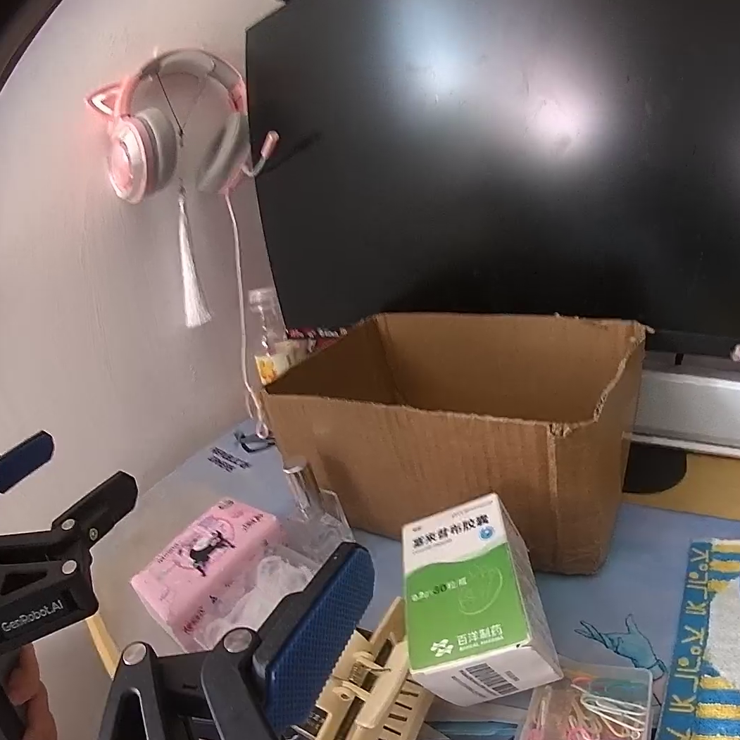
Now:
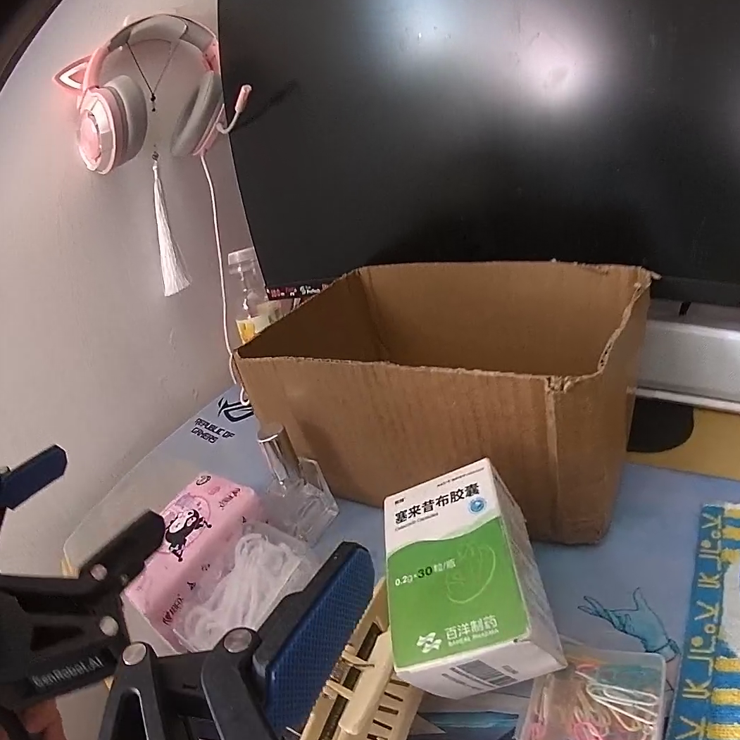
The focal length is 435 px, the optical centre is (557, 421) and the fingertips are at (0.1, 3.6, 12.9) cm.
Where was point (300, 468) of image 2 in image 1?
[320, 499]
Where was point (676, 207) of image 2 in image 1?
[671, 264]
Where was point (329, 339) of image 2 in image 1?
[348, 381]
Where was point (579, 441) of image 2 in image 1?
[576, 481]
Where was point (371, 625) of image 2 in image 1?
[387, 637]
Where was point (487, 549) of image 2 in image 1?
[495, 570]
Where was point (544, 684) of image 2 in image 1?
[542, 694]
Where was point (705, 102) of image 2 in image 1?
[698, 166]
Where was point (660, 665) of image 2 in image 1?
[648, 680]
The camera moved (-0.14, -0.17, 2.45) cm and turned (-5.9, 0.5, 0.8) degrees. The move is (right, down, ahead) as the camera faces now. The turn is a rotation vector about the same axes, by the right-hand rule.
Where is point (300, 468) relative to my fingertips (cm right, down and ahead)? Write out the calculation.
Same point in image 1: (320, 499)
Lens distortion: too large to triangulate
Depth by eye ≈ 21.4 cm
Right of the camera ≈ -14.6 cm
Down from the camera ≈ 2.7 cm
From the fingertips = (right, down, depth) - fingertips = (-14.6, 2.7, 21.4) - (0.1, 3.6, 12.9) = (-14.7, -0.9, 8.5) cm
Is that point where the fingertips would close? no
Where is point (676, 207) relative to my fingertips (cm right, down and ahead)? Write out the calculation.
Same point in image 1: (671, 264)
Lens distortion: too large to triangulate
Depth by eye ≈ 24.6 cm
Right of the camera ≈ 7.6 cm
Down from the camera ≈ -13.7 cm
From the fingertips = (right, down, depth) - fingertips = (7.6, -13.7, 24.6) - (0.1, 3.6, 12.9) = (7.5, -17.3, 11.7) cm
Is that point where the fingertips would close? no
